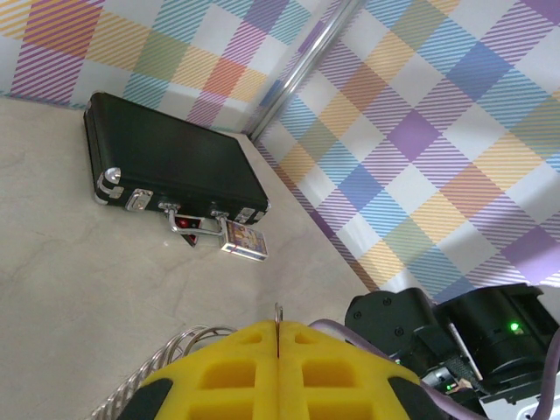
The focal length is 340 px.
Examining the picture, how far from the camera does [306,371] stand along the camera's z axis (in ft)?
0.23

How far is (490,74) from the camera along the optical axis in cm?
69.6

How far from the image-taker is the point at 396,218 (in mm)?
828

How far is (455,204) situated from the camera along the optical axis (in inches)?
29.65

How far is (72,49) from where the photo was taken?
54.3 centimetres

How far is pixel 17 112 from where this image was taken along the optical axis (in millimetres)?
505

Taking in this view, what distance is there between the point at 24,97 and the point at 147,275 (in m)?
0.38

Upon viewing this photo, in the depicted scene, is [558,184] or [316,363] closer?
[316,363]

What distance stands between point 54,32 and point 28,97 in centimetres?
11.9

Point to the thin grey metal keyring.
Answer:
(179, 349)

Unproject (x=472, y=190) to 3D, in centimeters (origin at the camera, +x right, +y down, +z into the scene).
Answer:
(42.5, -4.5, 73.2)

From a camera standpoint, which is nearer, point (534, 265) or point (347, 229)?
point (534, 265)

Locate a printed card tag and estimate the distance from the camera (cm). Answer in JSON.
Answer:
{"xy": [246, 239], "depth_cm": 60.5}

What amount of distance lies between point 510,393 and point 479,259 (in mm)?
531

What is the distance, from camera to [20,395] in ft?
0.95

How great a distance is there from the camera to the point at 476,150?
2.368 feet

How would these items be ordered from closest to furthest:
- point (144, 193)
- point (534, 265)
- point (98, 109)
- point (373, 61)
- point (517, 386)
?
1. point (517, 386)
2. point (144, 193)
3. point (98, 109)
4. point (534, 265)
5. point (373, 61)

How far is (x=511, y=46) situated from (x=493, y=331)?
2.094 feet

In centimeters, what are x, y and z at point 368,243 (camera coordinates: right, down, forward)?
(23.8, 8.3, 87.2)
